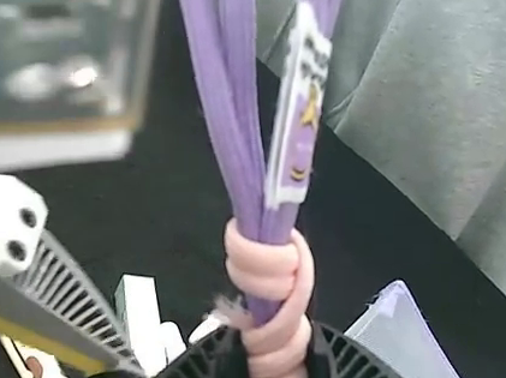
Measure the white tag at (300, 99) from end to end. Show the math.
True size: about 3.4 cm
Edges: (283, 203), (314, 15)
Size in the image = sqrt((314 - 283)^2 + (203 - 15)^2) = 191 px
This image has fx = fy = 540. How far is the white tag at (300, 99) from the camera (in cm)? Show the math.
Distance = focal length * true size / size in the image = 540 * 3.4 / 191 = 9.6 cm
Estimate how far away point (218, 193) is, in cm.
39.7
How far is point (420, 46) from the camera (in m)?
0.503
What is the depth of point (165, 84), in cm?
46.2
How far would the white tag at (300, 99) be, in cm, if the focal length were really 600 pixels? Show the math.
Distance = focal length * true size / size in the image = 600 * 3.4 / 191 = 10.7 cm
